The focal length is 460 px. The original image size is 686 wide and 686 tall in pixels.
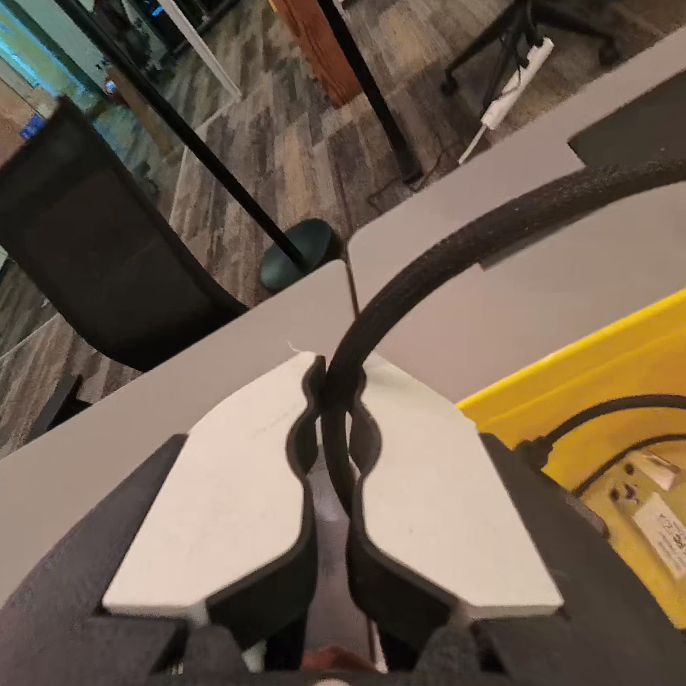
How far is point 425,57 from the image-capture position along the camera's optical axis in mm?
2418

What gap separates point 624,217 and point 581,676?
458 millimetres

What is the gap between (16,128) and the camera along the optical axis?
2.911 meters

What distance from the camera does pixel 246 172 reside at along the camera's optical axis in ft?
9.645

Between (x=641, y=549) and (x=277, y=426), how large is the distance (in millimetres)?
292

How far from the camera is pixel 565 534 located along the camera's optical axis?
0.070m

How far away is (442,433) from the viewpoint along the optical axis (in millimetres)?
93

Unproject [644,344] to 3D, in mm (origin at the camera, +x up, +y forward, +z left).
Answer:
(-3, 268, -173)

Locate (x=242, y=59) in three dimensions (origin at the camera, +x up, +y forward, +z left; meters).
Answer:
(2.506, 4.435, 0.912)

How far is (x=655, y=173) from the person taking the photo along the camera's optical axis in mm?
86

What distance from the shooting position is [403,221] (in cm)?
60.4

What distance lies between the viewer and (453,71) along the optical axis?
2173 mm

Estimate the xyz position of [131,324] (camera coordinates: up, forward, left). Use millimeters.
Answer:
(33, 1020, 471)

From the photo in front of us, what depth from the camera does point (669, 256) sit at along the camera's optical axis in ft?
1.253

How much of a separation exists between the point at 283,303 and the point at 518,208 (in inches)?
22.87
